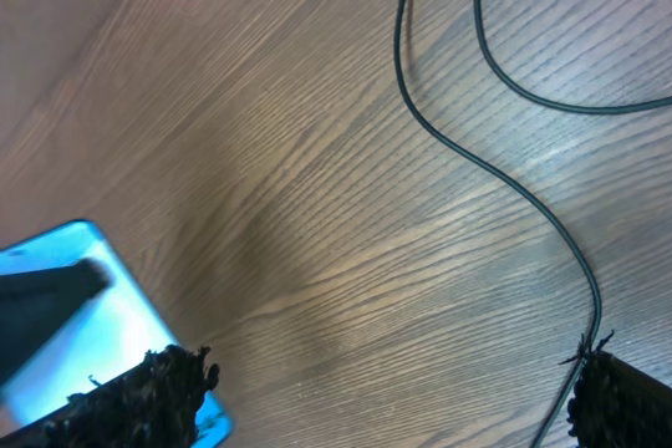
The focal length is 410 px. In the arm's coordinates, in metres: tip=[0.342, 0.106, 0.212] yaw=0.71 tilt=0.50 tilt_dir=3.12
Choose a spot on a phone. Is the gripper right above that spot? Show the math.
Phone: at (115, 329)
Going straight down, the gripper lands at: (508, 240)
Offset right in the picture ≈ -0.192 m
Offset up in the picture ≈ -0.039 m
Picture right, in the arm's axes = (cos(yaw), sin(yaw)) = (cos(0.71), sin(0.71)) = (0.758, 0.652)
Picture up, in the arm's axes = (-sin(yaw), cos(yaw)) = (-0.652, 0.758)
Move = offset right * picture right + offset up * picture up = -0.192 * (0.758, 0.652) + (-0.039) * (-0.652, 0.758) = (-0.120, -0.155) m
Goal = tip + move = (0.342, 0.106) + (-0.120, -0.155) = (0.222, -0.049) m
Distance to move = sqrt((-0.120)^2 + (-0.155)^2) = 0.196 m
Lined up (within 0.02 m)? 0.196 >= 0.02, so no
